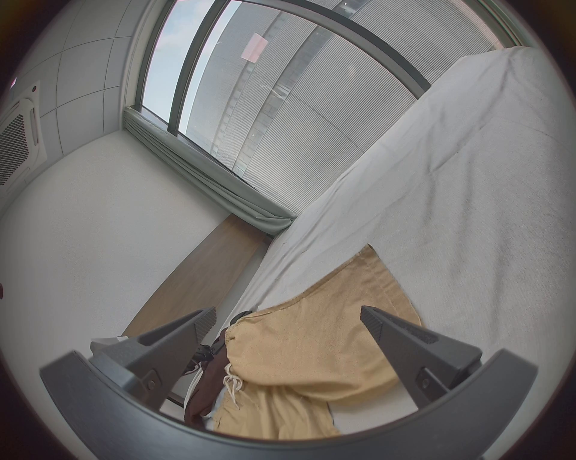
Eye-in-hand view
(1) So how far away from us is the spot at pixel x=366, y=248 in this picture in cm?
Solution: 28.1 cm
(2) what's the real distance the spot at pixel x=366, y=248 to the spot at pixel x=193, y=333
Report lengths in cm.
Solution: 29.8 cm
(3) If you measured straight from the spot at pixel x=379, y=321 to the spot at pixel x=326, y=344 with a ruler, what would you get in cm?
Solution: 18.0 cm
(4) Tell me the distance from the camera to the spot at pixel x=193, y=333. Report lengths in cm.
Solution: 6.5 cm
